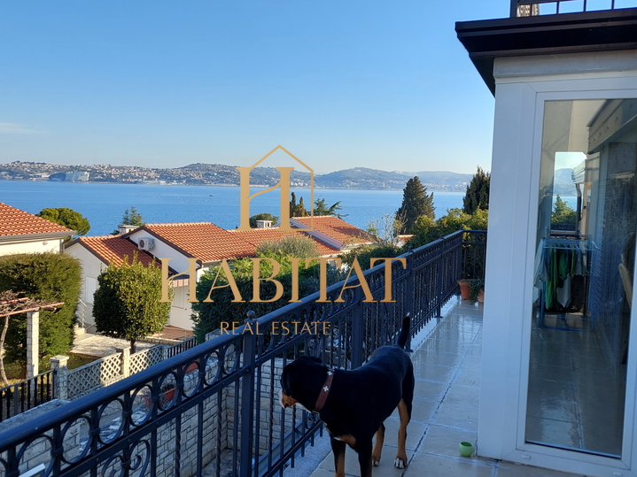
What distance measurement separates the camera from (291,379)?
217 centimetres

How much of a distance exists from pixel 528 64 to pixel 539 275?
117 centimetres

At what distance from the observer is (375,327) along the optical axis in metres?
4.54

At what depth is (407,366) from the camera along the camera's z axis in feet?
9.79

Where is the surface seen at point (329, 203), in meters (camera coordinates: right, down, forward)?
(1.09, -3.84, 56.58)

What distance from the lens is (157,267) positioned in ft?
64.2

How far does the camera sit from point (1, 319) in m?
13.6

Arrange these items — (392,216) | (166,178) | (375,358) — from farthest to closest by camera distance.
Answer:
(166,178) > (392,216) > (375,358)

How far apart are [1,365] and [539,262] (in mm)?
13670

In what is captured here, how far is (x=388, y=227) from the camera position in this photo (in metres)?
23.7

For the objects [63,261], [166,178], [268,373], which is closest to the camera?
[268,373]

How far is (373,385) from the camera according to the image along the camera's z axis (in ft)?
8.13

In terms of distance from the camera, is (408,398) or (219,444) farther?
(408,398)

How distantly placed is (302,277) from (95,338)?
11390 mm

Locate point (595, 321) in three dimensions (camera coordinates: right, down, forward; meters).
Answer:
(1.57, 0.47, 3.08)

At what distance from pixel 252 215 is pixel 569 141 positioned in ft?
145

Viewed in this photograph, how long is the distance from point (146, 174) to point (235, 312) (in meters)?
51.7

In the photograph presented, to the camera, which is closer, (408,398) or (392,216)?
(408,398)

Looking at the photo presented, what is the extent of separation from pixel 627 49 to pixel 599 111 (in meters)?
0.32

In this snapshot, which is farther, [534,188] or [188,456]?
[188,456]

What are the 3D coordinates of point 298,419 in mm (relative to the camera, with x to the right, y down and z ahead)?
(-291, 2532, 7239)

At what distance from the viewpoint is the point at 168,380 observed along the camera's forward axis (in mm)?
9335

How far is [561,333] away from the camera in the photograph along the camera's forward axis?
10.1 ft
